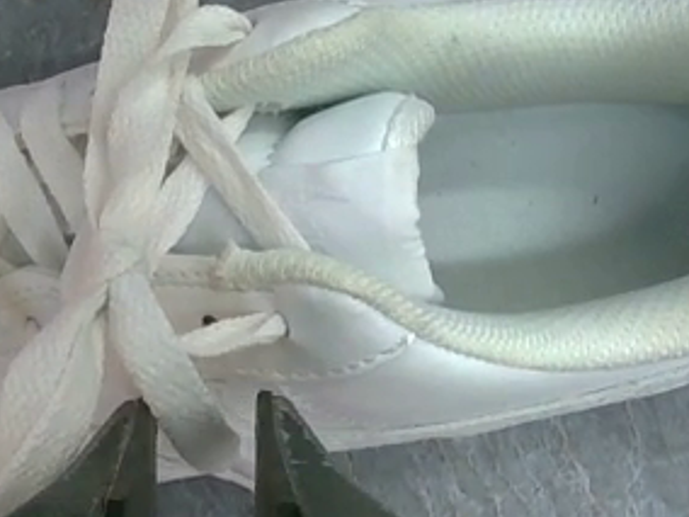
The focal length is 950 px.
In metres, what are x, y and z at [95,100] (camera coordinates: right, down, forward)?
(-0.037, -0.024, 0.141)

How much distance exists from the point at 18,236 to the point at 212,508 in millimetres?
111

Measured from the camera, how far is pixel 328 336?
5.62 inches

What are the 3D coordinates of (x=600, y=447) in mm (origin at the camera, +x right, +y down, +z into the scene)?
(64, 48, 250)

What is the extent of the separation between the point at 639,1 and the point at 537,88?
0.073 ft

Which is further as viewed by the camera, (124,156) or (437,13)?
(437,13)

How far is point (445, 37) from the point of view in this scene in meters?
0.17

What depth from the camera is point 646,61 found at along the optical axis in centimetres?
17.6

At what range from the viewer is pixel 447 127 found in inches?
8.66

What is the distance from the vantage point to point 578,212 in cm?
22.5

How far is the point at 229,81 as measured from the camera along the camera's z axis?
146mm

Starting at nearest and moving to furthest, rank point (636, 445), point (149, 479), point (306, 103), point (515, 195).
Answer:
1. point (149, 479)
2. point (306, 103)
3. point (515, 195)
4. point (636, 445)

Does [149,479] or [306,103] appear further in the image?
[306,103]

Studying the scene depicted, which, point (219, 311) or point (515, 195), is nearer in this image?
point (219, 311)

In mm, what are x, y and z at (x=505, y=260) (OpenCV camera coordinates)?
(36, 1, 224)

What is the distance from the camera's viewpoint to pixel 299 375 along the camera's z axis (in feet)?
0.50

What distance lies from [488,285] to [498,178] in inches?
0.96

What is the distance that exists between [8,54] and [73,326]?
0.15 m

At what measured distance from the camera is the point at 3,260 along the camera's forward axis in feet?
0.55

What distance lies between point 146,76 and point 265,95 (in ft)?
0.06

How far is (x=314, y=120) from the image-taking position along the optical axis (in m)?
0.16

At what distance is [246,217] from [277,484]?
0.169 feet

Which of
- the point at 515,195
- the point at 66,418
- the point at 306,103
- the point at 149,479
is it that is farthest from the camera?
the point at 515,195
